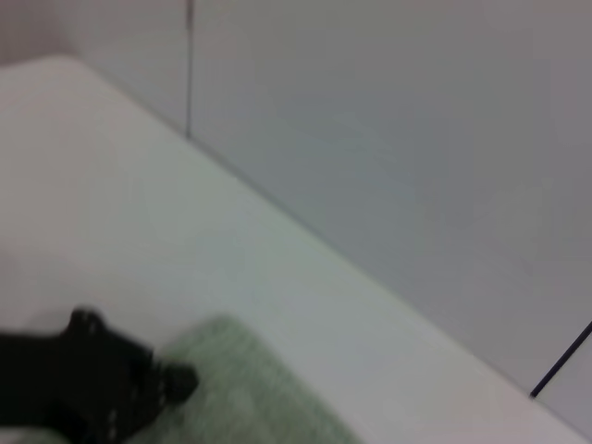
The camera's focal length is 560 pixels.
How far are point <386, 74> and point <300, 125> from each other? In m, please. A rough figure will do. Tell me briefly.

0.10m or so.

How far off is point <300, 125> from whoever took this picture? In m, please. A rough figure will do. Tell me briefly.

Around 0.46m.

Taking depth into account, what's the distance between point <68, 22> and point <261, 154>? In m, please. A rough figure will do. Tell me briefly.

Estimated: 0.30m.

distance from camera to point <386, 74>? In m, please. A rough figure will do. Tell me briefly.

About 0.38m.

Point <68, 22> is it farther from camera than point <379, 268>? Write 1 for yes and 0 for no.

1

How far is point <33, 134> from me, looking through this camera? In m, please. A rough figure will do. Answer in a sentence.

Point <33, 134> sits about 0.53m away.

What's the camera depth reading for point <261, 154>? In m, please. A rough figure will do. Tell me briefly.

Roughly 0.51m from the viewpoint.

